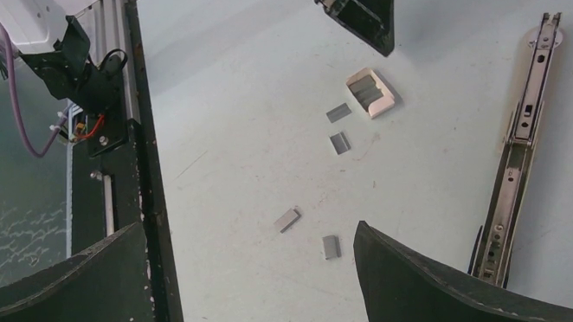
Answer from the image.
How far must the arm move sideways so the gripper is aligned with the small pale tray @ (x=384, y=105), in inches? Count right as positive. 5.8
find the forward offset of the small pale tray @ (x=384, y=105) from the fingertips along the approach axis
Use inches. 9.8
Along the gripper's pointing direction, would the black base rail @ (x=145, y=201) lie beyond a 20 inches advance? Nope.
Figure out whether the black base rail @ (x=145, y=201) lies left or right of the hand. left
